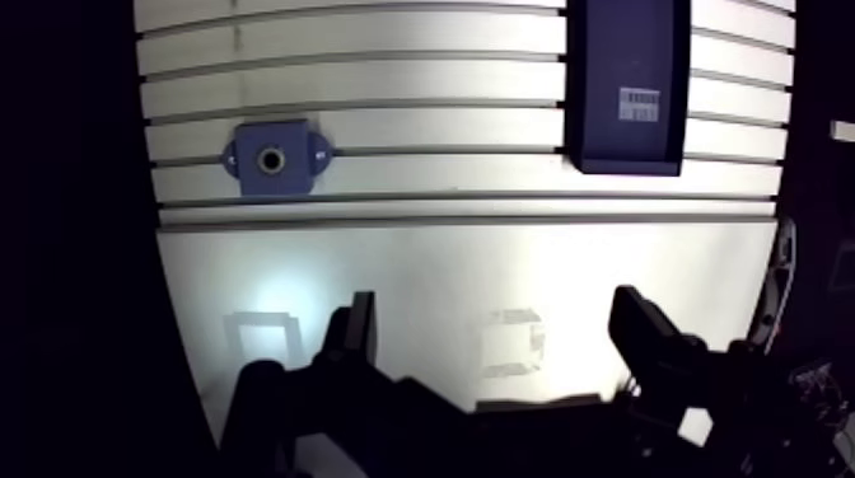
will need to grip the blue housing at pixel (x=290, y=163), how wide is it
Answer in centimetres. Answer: 7.6 centimetres
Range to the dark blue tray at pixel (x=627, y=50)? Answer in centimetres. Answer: 45.4 centimetres
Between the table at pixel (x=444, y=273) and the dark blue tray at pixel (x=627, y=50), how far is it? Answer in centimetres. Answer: 32.2 centimetres
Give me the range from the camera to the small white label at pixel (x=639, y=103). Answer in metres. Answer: 0.476 metres
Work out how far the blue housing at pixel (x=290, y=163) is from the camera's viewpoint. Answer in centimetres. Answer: 48.2 centimetres
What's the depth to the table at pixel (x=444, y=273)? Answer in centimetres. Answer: 54.6 centimetres
